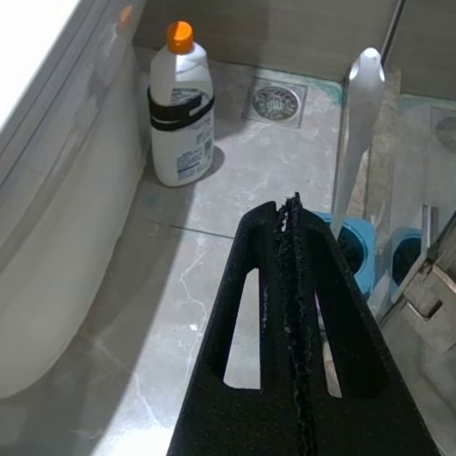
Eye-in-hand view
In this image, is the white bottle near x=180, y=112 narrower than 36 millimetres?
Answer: No
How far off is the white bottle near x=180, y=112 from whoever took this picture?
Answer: 710 millimetres
